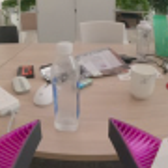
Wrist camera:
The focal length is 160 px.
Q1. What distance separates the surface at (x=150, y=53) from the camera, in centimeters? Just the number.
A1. 100.6

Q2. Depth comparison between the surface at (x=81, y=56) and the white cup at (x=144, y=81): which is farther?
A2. surface at (x=81, y=56)

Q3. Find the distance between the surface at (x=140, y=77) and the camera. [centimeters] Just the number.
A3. 48.5

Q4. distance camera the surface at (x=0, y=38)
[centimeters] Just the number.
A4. 154.8

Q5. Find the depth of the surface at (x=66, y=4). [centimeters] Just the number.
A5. 290.1

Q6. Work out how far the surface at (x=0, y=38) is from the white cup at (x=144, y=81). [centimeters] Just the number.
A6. 158.9

